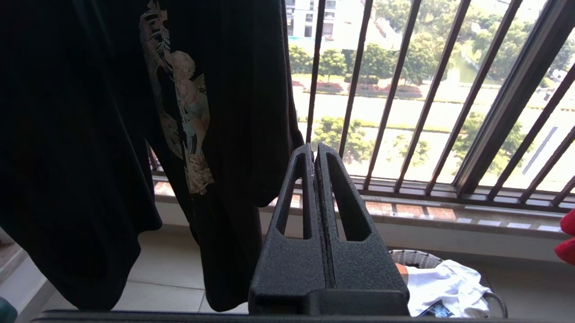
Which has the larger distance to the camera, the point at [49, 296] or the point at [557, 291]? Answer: Farther: the point at [557, 291]
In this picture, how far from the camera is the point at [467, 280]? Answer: About 0.90 m from the camera.
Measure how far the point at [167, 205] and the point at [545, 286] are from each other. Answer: Estimated: 1.73 m.
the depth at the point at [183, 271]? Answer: Approximately 1.34 m.
